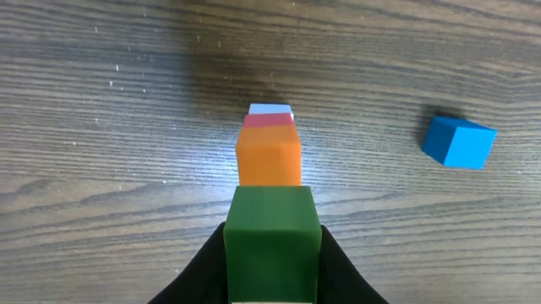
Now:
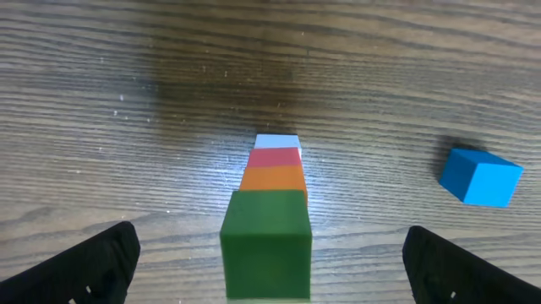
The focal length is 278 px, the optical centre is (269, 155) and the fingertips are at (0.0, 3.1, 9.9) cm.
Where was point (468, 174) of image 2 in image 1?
[448, 139]
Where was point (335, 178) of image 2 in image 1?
[325, 147]
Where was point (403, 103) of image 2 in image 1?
[389, 73]
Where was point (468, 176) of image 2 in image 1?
[448, 141]
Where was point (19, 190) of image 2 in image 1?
[15, 162]
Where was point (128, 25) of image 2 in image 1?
out of view
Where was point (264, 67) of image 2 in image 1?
[256, 38]
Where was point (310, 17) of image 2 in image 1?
out of view
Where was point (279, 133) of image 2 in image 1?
[271, 102]
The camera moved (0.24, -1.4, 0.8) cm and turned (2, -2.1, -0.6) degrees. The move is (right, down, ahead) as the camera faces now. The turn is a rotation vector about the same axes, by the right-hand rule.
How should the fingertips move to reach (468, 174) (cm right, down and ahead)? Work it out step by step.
In image 1: (448, 139)
Lens distortion: small
Without the rotation = (448, 139) rotated by (-2, 2.1, 0.6) degrees = (463, 150)
Disparity in y = 150 - 174 = -24 px
Pixels from centre = 150 - 155 = -5 px
Depth = (focal length * move down - pixels from centre * move ahead) / disparity = (278 * (-1.4) - (-5) * 0.8) / (-24) = (-389.2 - (-4)) / (-24) = -385.2 / (-24) = 16.1 cm
Right of the camera = (x - centre x) * depth / focal length = (468 - 269) * 16.1 / 278 = 11.5 cm
Down from the camera = (y - centre y) * depth / focal length = (174 - 155) * 16.1 / 278 = 1.1 cm
Offset = (right, down, depth) - fingertips = (11.5, 1.1, 16.1) - (0.0, 3.1, 9.9) = (11.5, -2.0, 6.2) cm
Between the fingers? no
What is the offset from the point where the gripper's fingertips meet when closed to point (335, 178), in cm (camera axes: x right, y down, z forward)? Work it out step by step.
In image 1: (325, 147)
Lens distortion: small
Without the rotation = (325, 147) rotated by (-2, 2.1, 0.6) degrees = (336, 157)
Disparity in y = 157 - 178 = -21 px
Pixels from centre = 157 - 155 = 2 px
Depth = (focal length * move down - pixels from centre * move ahead) / disparity = (278 * (-1.4) - 2 * 0.8) / (-21) = (-389.2 - 1.6) / (-21) = -390.8 / (-21) = 18.6 cm
Right of the camera = (x - centre x) * depth / focal length = (335 - 269) * 18.6 / 278 = 4.4 cm
Down from the camera = (y - centre y) * depth / focal length = (178 - 155) * 18.6 / 278 = 1.5 cm
Offset = (right, down, depth) - fingertips = (4.4, 1.5, 18.6) - (0.0, 3.1, 9.9) = (4.4, -1.6, 8.7) cm
Between the fingers? no
